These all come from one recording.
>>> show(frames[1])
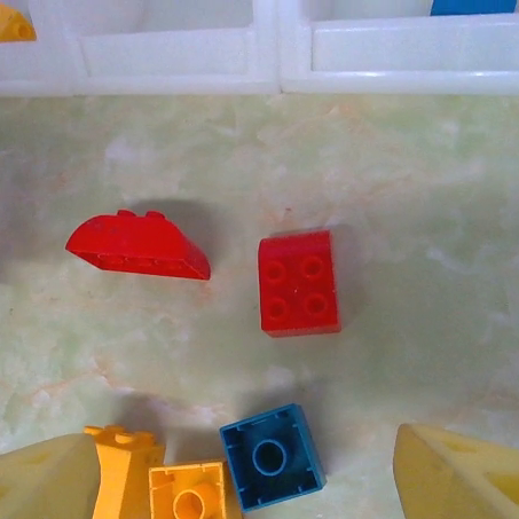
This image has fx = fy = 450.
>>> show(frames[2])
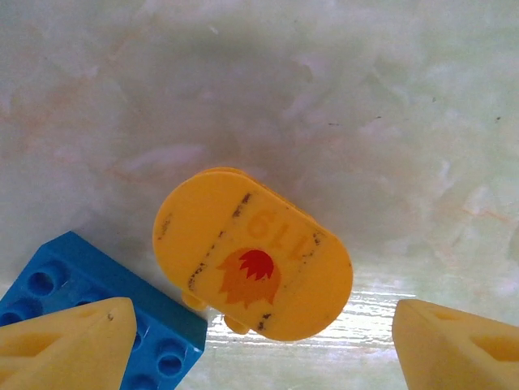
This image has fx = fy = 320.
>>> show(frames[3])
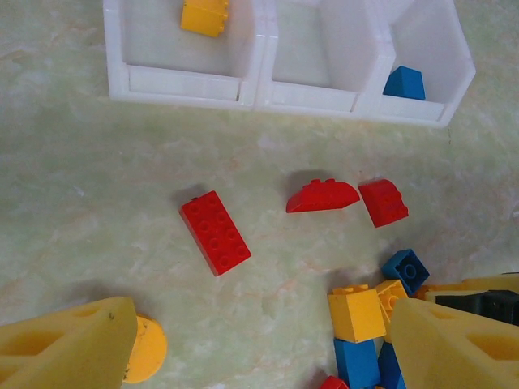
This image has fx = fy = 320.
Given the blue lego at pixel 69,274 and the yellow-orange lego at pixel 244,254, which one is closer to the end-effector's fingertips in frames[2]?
the yellow-orange lego
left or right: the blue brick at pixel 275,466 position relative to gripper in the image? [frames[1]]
right
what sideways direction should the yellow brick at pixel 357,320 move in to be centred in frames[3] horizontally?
left
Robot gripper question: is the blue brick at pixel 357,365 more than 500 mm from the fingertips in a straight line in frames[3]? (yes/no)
no
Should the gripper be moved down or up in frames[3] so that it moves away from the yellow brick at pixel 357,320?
up
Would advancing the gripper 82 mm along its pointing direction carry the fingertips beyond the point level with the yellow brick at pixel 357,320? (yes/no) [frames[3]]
no
